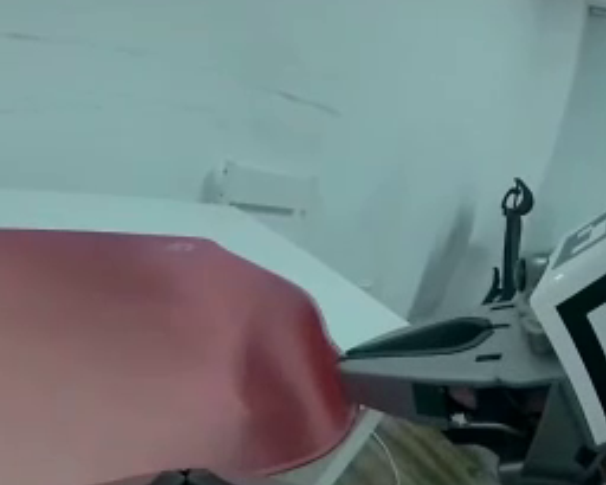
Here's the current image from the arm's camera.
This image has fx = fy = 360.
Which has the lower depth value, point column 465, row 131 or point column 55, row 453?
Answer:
Point column 55, row 453
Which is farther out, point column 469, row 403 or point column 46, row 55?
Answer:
Point column 46, row 55
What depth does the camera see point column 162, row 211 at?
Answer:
25.8 in
